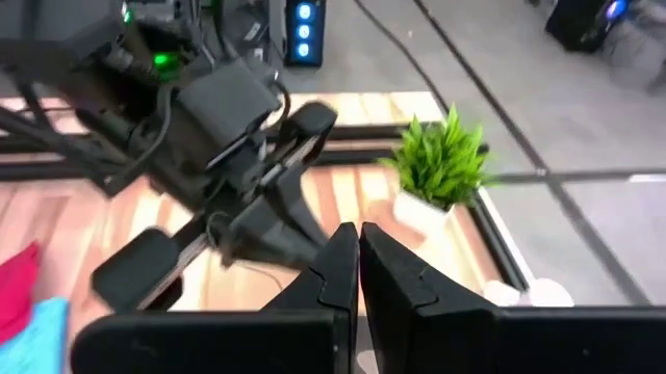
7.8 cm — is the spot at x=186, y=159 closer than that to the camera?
No
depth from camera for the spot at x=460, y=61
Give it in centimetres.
243.4
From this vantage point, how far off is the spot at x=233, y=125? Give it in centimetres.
15.8
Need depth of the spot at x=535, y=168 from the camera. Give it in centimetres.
175.1
